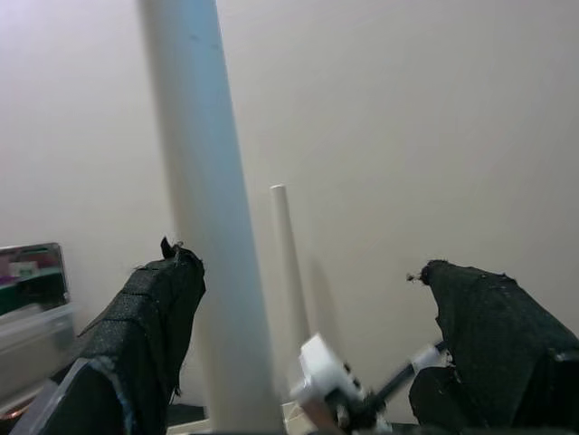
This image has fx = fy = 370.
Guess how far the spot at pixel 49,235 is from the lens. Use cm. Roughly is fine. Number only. 83
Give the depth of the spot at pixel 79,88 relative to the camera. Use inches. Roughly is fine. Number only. 31
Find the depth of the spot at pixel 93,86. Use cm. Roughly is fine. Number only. 79
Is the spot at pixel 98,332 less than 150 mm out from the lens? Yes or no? yes
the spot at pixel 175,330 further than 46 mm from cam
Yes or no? yes
